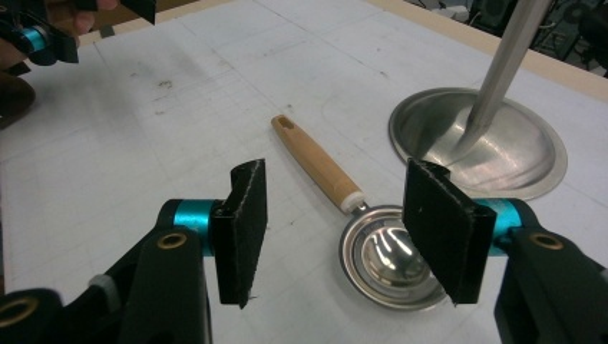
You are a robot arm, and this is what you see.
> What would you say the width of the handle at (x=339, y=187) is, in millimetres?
22 mm.
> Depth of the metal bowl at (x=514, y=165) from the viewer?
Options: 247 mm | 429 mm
247 mm
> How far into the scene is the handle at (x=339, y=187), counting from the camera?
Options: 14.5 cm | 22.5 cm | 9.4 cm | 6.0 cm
22.5 cm
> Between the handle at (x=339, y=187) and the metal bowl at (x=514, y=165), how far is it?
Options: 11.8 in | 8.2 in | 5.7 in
5.7 in
